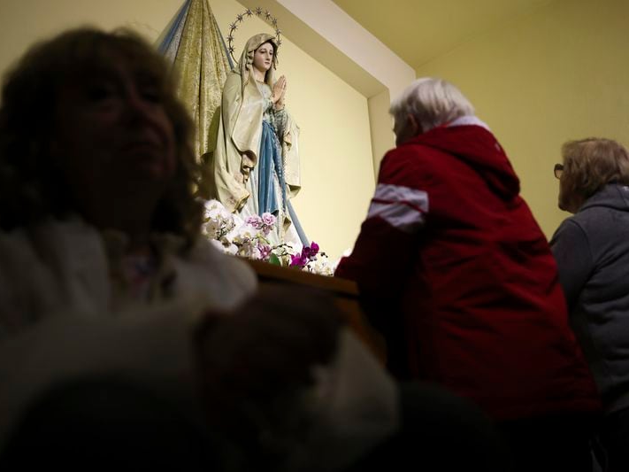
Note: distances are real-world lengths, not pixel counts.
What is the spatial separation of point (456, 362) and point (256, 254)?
38.1 inches

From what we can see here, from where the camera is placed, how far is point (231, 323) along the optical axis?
1.23ft

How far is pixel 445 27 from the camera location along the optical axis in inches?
168

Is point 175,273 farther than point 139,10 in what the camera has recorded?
No

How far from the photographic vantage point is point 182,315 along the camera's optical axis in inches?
14.5

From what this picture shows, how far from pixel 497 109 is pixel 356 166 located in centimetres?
106

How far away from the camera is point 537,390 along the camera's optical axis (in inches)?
35.6

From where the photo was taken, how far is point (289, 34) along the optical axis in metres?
3.82

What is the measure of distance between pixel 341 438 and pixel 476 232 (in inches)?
26.6

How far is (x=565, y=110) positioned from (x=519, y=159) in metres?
0.41

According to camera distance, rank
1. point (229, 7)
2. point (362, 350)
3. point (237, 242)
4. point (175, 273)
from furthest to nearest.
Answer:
point (229, 7) > point (237, 242) > point (175, 273) > point (362, 350)

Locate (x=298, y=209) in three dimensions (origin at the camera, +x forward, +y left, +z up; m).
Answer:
(3.42, 0.10, 0.16)

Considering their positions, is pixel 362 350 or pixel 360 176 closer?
pixel 362 350

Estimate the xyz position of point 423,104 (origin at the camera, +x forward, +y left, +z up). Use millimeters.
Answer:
(1253, -245, 295)

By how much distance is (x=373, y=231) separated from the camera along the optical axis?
102 cm

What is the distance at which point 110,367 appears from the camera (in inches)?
13.9

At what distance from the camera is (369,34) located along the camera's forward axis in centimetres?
435

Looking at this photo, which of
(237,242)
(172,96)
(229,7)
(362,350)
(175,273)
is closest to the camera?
(362,350)

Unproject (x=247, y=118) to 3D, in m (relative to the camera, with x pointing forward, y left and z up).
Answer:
(2.63, 0.32, 0.56)

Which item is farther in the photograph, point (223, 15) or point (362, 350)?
point (223, 15)

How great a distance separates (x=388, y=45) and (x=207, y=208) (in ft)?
10.5

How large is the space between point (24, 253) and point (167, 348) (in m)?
0.22

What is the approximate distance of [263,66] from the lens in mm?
2881
